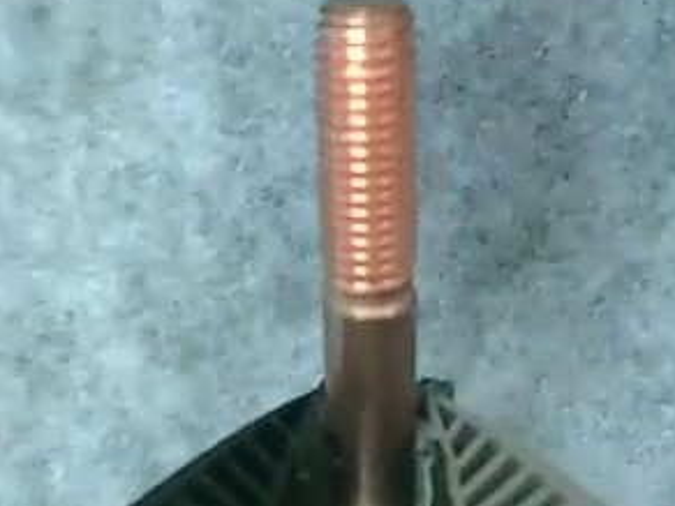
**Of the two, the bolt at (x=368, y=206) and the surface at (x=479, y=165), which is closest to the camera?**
the bolt at (x=368, y=206)

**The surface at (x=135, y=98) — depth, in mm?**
roughly 125mm

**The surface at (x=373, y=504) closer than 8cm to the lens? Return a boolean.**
false

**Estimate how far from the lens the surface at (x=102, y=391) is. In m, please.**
roughly 0.143m

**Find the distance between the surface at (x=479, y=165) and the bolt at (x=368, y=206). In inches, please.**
roughly 1.6in

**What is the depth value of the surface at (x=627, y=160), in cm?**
roughly 15.2cm

